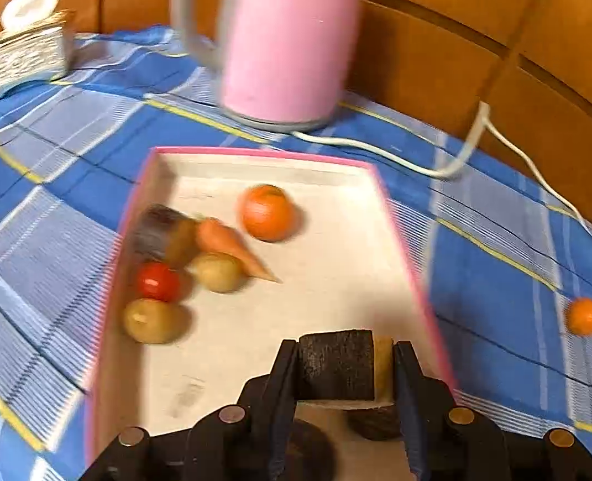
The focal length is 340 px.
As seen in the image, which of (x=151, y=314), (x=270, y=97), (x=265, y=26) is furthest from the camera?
(x=270, y=97)

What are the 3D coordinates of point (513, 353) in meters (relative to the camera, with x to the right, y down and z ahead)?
(0.176, 0.092, 0.225)

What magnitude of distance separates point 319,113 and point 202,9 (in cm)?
35.5

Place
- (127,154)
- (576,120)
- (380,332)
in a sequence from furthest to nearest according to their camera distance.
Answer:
1. (576,120)
2. (127,154)
3. (380,332)

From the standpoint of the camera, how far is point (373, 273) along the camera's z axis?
0.796 ft

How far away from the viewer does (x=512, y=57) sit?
0.348m

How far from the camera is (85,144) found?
29.9cm

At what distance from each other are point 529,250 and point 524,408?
19.5 cm

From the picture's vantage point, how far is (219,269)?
0.653ft

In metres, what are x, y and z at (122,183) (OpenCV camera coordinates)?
(-0.153, -0.051, 0.269)

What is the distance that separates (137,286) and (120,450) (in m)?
0.139

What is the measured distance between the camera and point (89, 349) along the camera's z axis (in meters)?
0.170

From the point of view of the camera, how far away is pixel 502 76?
14.66 inches

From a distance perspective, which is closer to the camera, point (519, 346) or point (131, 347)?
point (131, 347)

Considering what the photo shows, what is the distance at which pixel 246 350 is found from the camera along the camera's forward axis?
19.1cm

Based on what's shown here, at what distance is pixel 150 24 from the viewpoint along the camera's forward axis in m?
0.523

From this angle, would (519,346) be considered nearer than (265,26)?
Yes

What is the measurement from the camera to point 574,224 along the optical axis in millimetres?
359

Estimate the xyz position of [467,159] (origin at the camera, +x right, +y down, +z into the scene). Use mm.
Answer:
(229, -113, 408)

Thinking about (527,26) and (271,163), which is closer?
(271,163)

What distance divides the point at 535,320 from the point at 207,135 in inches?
14.49

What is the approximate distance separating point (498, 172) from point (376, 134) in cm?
18.7

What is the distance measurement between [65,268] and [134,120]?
19.5 cm
